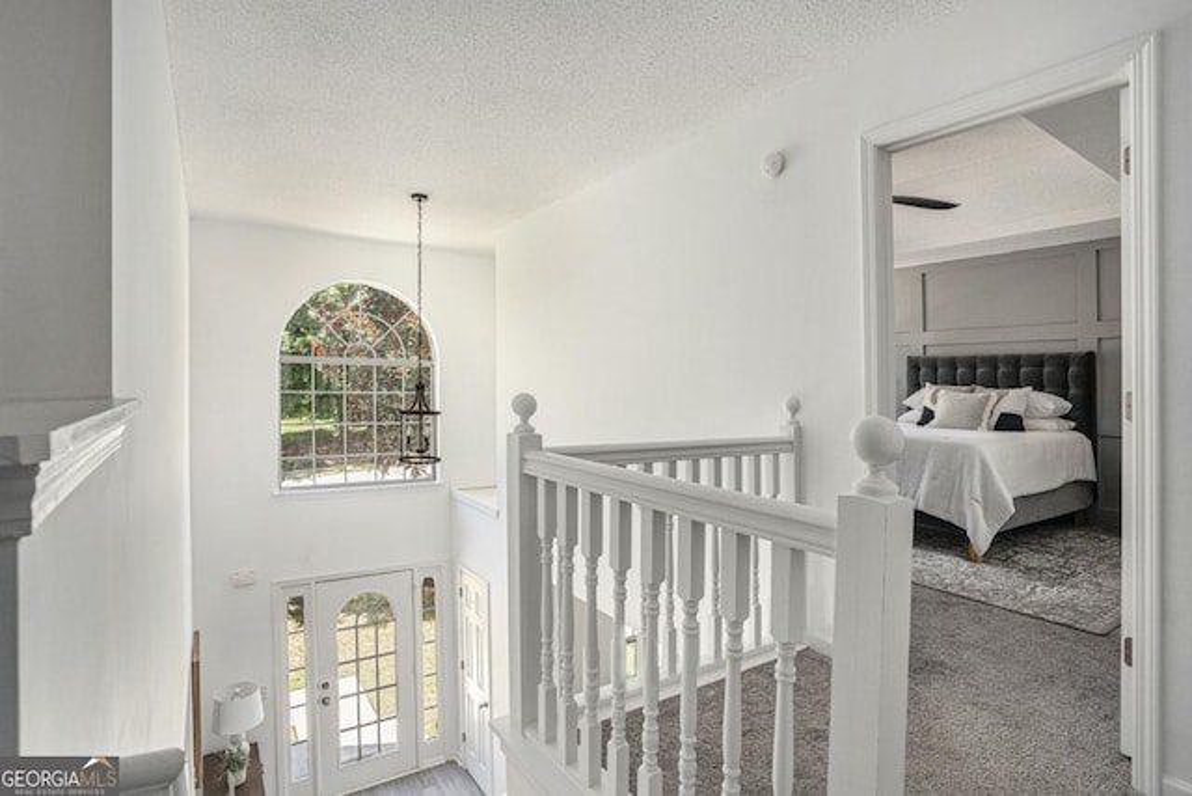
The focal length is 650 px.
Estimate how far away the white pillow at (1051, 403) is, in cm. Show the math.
Edges: (1027, 400), (1072, 408)
Real size: about 35.0 cm
Apparent size = sqrt((1072 - 1027)^2 + (408 - 400)^2) = 46 px
Depth = focal length * real size / apparent size = 650 * 35.0 / 46 = 494.6 cm
